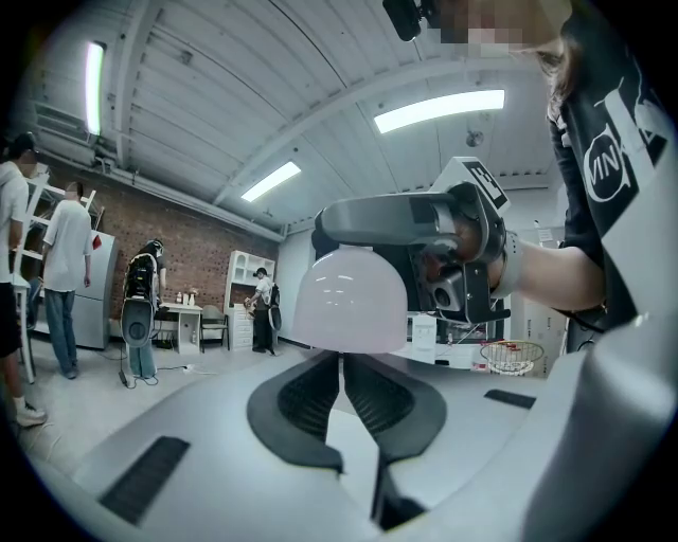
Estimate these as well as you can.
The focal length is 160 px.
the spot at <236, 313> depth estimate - 2.46m.
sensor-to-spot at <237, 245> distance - 3.15m.
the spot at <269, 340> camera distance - 2.65m.
